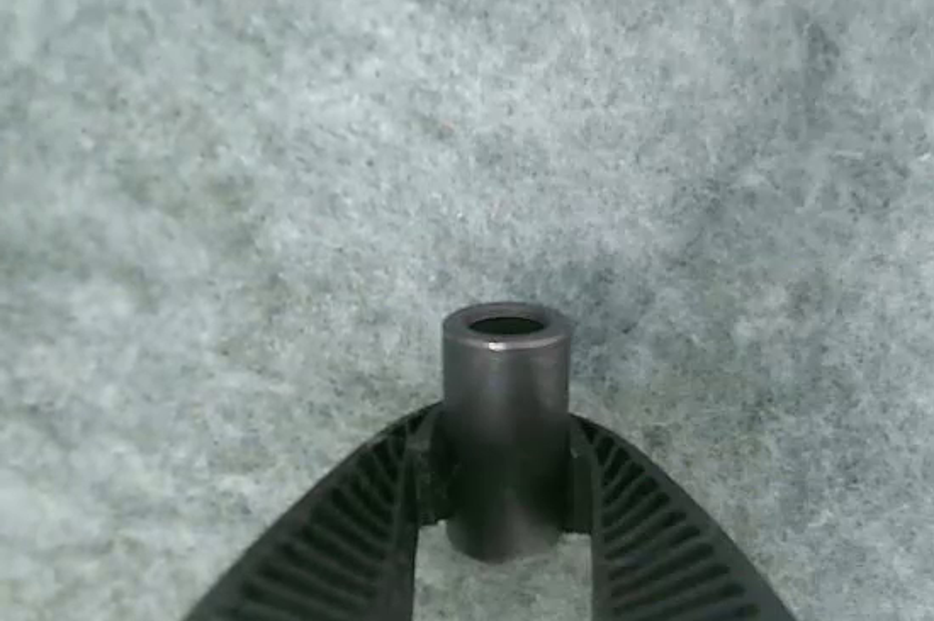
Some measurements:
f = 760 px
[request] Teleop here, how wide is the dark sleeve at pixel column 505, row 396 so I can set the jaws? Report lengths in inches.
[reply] 0.7 in
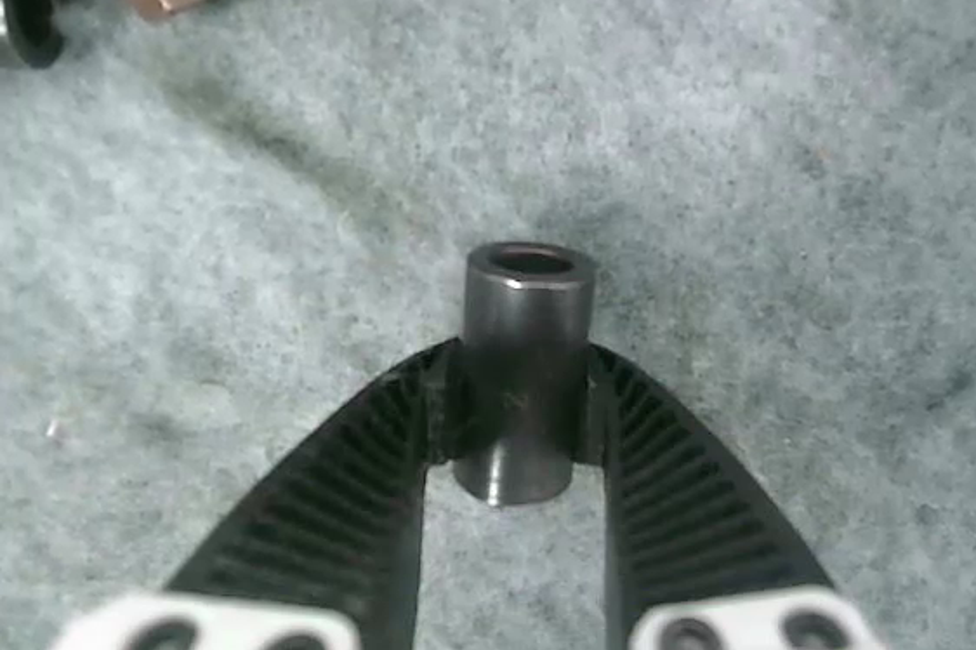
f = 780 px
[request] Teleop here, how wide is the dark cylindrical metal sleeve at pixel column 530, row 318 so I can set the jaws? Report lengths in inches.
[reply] 0.7 in
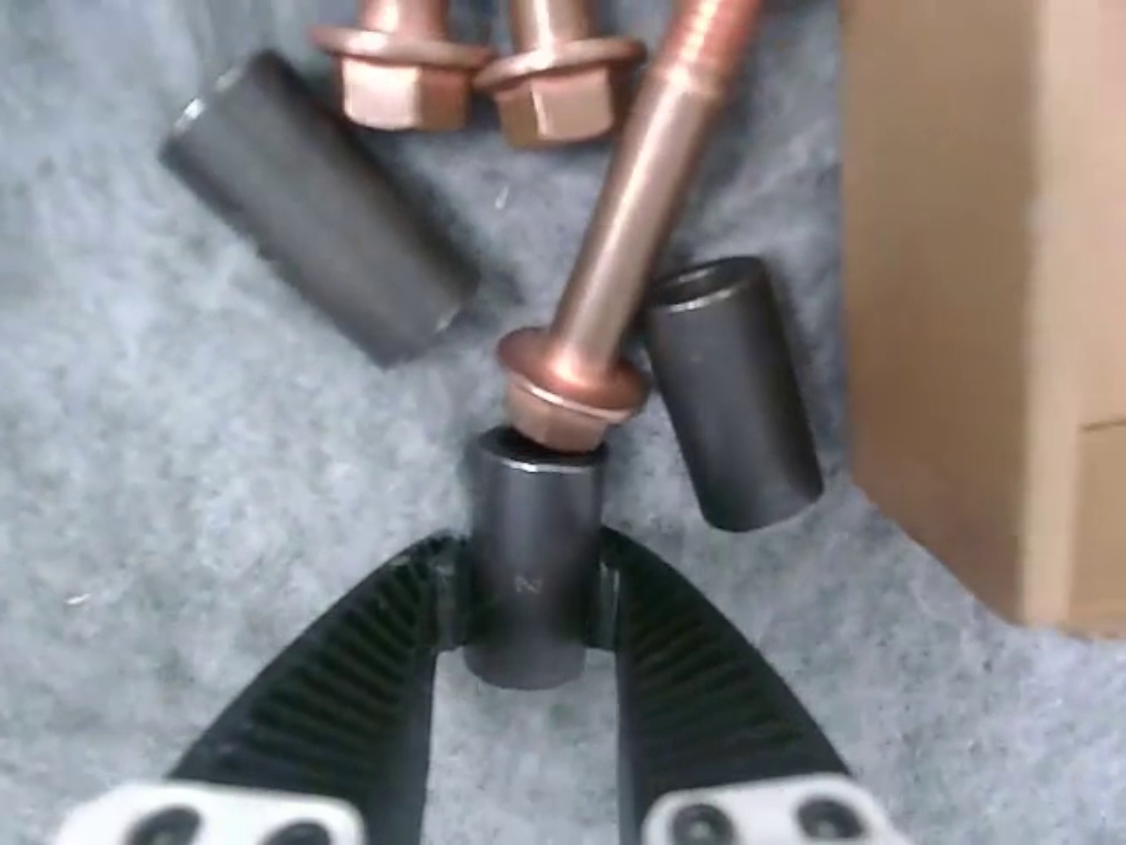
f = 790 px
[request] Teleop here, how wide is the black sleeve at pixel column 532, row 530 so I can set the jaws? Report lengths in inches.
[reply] 0.7 in
